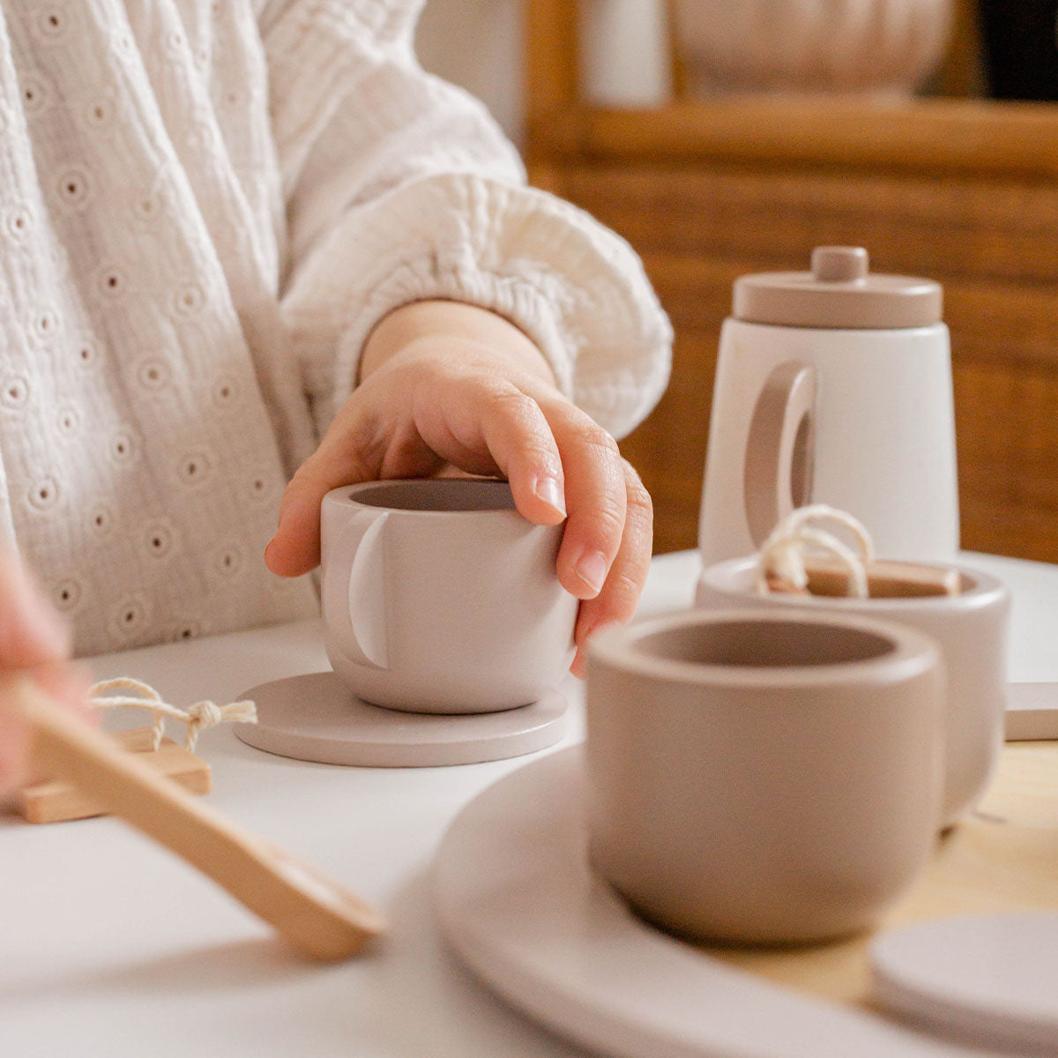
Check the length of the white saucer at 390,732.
The span of the white saucer at 390,732 along its longest direction is 76 mm.

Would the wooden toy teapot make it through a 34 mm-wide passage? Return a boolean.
false

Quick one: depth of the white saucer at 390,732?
In this image, the depth of the white saucer at 390,732 is roughly 506 mm.

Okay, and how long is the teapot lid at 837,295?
The estimate for the length of the teapot lid at 837,295 is 60 mm.

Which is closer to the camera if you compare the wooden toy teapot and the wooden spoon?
Between the wooden toy teapot and the wooden spoon, the lens is nearest to the wooden spoon.

